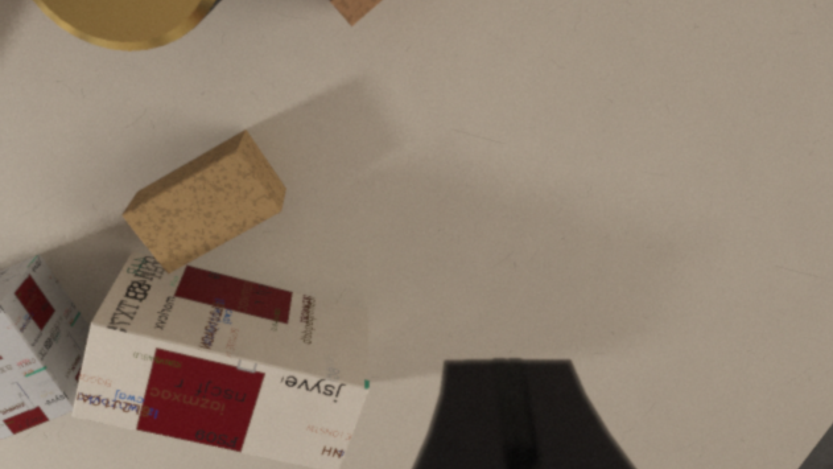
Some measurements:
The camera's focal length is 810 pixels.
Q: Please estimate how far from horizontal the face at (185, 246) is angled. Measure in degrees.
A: 0
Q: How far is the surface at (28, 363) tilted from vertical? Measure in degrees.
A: 90
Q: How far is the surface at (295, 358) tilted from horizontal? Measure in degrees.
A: 90
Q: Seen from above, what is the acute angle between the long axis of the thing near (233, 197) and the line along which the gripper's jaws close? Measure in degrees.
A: 28
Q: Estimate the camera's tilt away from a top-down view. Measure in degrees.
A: 25
